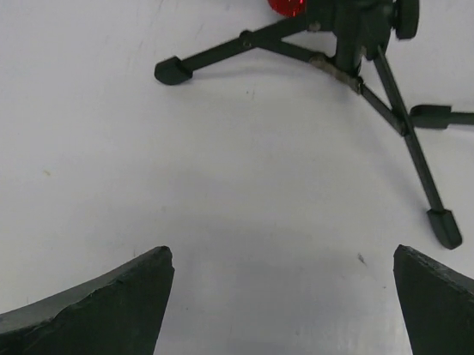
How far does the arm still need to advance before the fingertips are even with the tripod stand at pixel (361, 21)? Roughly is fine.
0.09 metres
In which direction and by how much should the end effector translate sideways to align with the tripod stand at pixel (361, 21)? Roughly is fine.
right: 0.03 metres
